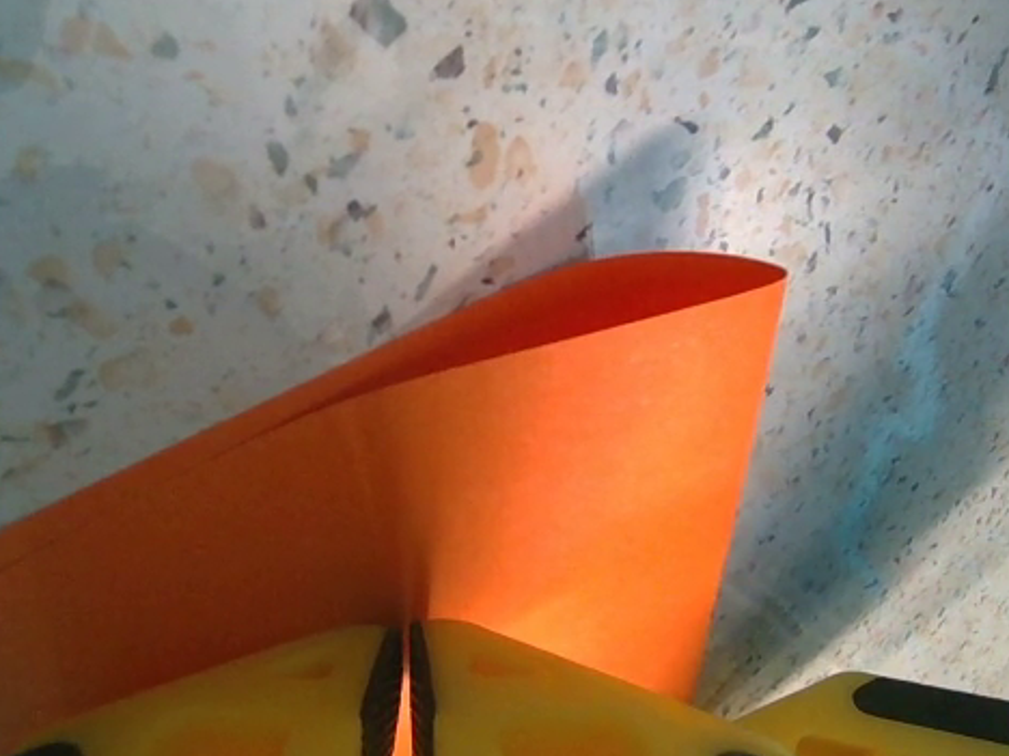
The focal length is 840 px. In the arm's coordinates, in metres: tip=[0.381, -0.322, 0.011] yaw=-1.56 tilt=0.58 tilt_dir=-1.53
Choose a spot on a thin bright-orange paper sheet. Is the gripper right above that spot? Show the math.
Thin bright-orange paper sheet: at (522, 468)
Where the gripper would land: (396, 654)
Gap right in the image: about 0.013 m
Gap up in the image: about 0.022 m
Image right, in the arm's axes = (cos(yaw), sin(yaw)) = (cos(-1.56), sin(-1.56)) = (0.011, -1.000)
Image up, in the arm's axes = (-sin(yaw), cos(yaw)) = (1.000, 0.011)
Move = gap right * image right + gap up * image up = 0.013 * (0.011, -1.000) + 0.022 * (1.000, 0.011) = (0.022, -0.013) m
Goal = tip + move = (0.381, -0.322) + (0.022, -0.013) = (0.403, -0.335) m
Length of the move = sqrt(0.022^2 + (-0.013)^2) = 0.026 m
Lined up (within 0.02 m)? 0.026 >= 0.02, so no
